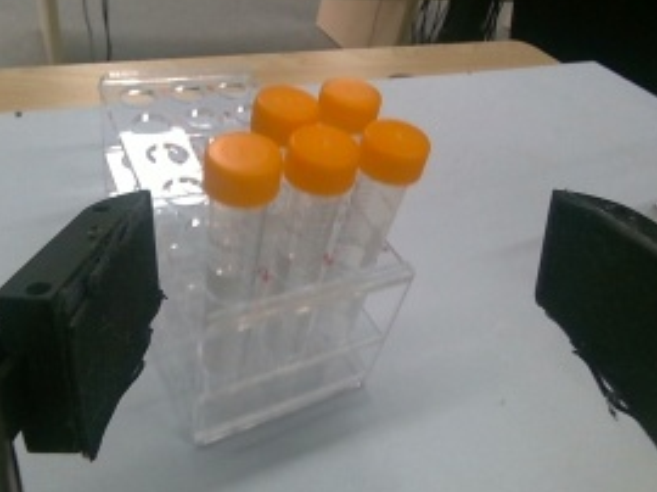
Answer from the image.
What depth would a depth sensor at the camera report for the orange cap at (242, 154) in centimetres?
That's 13.8 cm.
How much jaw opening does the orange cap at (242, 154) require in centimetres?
My estimate is 1.9 cm.
